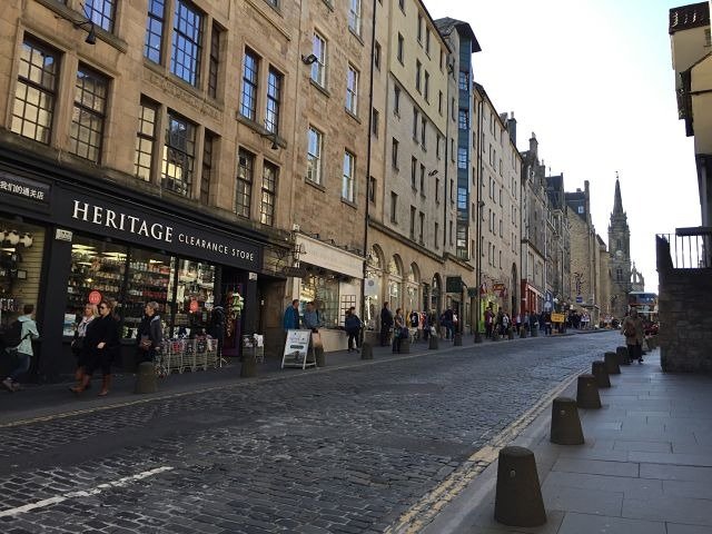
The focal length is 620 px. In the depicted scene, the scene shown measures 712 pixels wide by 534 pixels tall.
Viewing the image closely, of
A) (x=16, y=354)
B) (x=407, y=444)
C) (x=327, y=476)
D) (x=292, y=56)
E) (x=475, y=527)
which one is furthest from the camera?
(x=292, y=56)

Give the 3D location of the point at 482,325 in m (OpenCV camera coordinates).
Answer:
(9.94, 4.60, 48.50)

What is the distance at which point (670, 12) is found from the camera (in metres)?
28.5

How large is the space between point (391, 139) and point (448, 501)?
27.7m

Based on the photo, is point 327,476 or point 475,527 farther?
point 327,476

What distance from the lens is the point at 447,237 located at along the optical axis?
42312 millimetres

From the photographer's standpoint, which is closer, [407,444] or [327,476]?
[327,476]

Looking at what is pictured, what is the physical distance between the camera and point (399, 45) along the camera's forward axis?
110ft

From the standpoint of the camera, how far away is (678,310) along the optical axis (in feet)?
54.1

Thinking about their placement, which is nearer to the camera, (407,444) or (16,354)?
(407,444)

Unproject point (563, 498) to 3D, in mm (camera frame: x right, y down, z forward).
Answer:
(1771, 1980, 5262)

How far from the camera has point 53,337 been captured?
12.5 m

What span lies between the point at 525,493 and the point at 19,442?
5.86 metres

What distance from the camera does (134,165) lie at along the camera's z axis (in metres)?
15.0

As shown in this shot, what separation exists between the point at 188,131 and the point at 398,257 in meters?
17.2

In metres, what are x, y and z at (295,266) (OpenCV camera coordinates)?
(-2.13, -0.02, 21.66)

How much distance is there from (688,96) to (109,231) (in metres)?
21.0

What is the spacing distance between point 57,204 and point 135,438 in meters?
7.03

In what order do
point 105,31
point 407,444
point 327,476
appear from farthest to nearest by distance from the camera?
point 105,31 → point 407,444 → point 327,476

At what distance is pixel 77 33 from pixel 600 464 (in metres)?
13.1

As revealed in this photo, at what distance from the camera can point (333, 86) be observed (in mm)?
25531

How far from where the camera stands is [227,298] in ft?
63.5

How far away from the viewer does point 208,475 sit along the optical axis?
6.01 metres
